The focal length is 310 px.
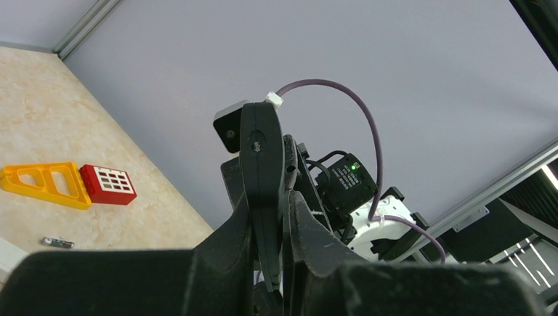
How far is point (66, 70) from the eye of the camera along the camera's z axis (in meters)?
0.77

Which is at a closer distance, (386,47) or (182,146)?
(386,47)

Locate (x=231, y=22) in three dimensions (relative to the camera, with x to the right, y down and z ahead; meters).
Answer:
(-0.123, -0.347, 0.801)

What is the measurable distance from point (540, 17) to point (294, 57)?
0.76 meters

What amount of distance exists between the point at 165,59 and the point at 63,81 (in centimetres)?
24.4

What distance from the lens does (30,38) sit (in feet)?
2.37

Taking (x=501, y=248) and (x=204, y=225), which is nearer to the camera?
(x=204, y=225)

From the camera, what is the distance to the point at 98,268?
0.03 meters

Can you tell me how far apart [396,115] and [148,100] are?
66.9 cm

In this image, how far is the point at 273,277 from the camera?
118 mm

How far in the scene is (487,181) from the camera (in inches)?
33.72

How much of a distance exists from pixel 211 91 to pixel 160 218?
35.5cm

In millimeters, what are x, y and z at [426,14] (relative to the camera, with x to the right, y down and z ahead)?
(366, -355, 776)

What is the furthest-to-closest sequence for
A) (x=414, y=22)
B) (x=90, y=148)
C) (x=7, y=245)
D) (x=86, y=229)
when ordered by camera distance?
(x=414, y=22), (x=90, y=148), (x=86, y=229), (x=7, y=245)

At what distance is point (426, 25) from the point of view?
0.78 metres

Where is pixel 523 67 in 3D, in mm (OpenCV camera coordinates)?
(616, -229, 791)

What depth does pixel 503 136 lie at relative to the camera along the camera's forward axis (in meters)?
0.83

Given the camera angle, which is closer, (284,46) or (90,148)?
(90,148)

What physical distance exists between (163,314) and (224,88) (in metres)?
0.84

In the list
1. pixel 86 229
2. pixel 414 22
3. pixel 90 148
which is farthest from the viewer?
pixel 414 22

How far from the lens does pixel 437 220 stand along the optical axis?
2.892ft

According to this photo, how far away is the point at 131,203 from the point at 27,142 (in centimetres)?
21.3

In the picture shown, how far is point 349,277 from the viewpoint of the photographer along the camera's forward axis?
41 millimetres
